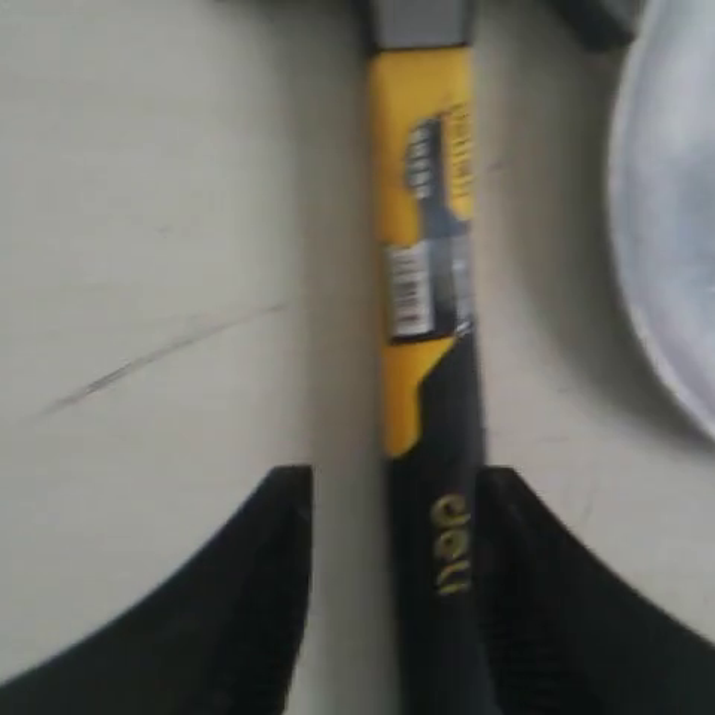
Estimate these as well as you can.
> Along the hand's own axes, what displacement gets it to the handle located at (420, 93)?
right: 0.2 inches / up: 2.4 inches / forward: 3.6 inches
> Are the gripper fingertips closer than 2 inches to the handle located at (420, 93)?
nope
